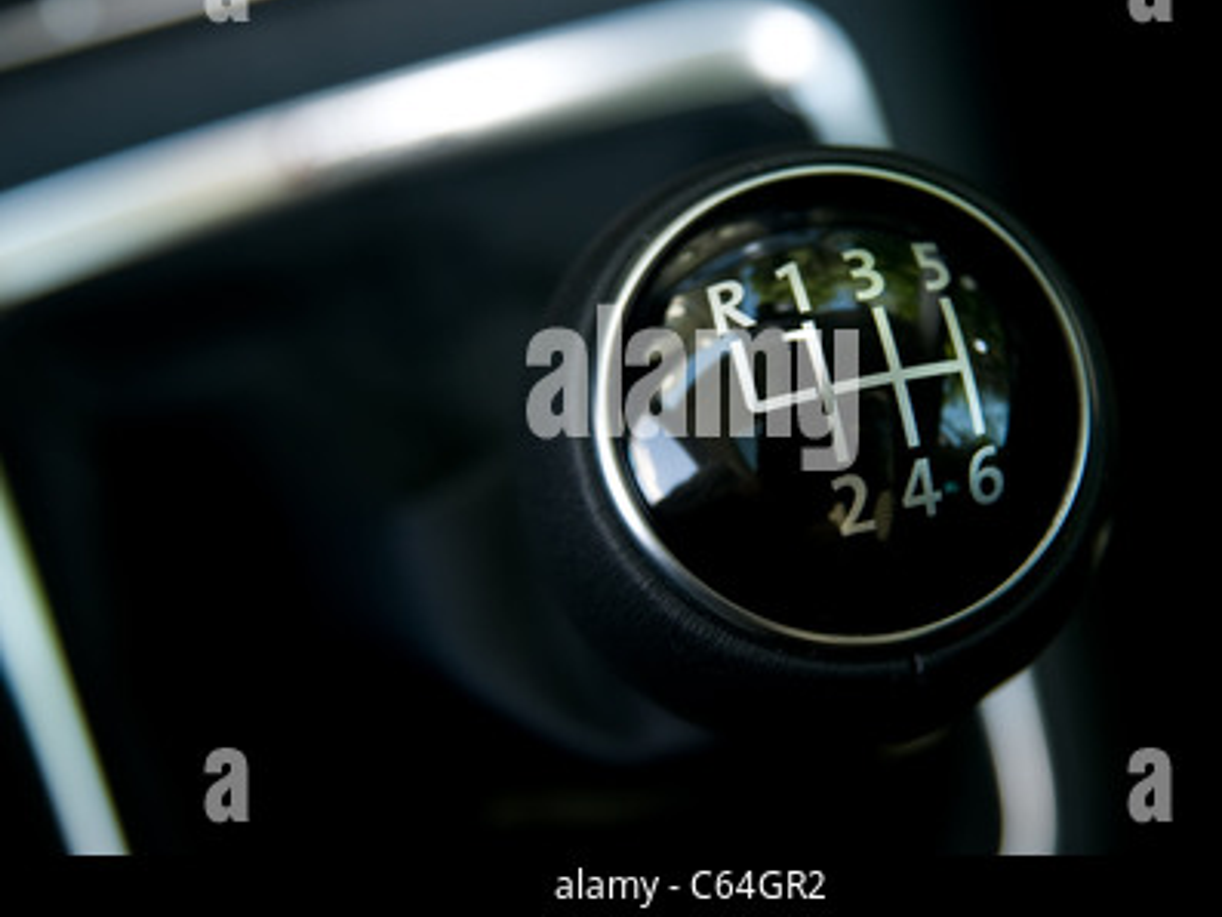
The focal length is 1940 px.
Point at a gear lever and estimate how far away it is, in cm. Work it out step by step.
Pixel: (826, 450)
Edges: (771, 727), (881, 155)
Span in the image = sqrt((881 - 771)^2 + (727 - 155)^2) = 582 px
True span ≈ 5.0 cm
Depth = focal length * true span / span in the image = 1940 * 5.0 / 582 = 16.7 cm
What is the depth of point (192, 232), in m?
0.202
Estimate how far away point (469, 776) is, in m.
0.205
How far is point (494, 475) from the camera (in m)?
0.209
